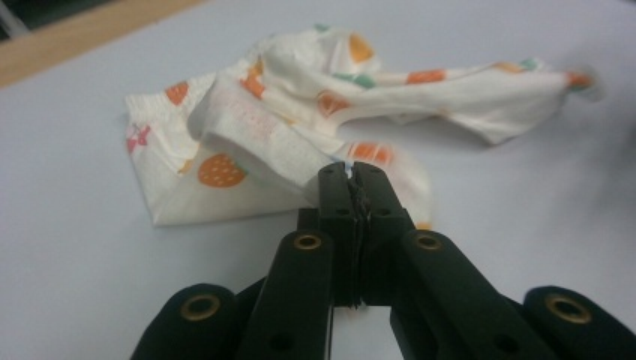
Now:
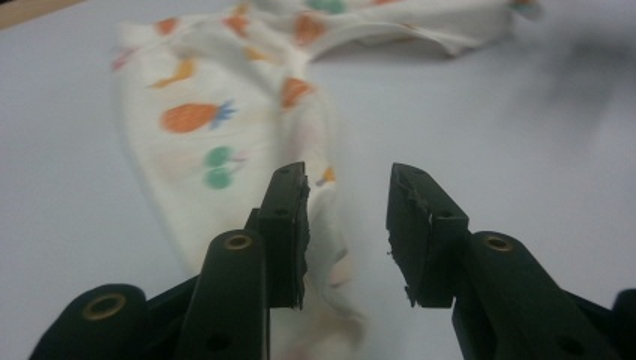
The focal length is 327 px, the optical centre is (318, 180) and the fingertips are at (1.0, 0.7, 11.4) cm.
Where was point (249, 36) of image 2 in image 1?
[269, 102]
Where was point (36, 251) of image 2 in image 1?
out of view
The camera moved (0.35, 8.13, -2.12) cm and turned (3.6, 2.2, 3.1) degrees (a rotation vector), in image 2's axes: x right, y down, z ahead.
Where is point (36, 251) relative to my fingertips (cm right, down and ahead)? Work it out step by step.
Match in image 1: out of view, so can't triangulate
Depth by eye ≈ 15.0 cm
Right of the camera ≈ -13.1 cm
Down from the camera ≈ 3.3 cm
Offset = (right, down, depth) - fingertips = (-13.1, 3.3, 15.0) - (1.0, 0.7, 11.4) = (-14.1, 2.6, 3.6) cm
Between the fingers? no
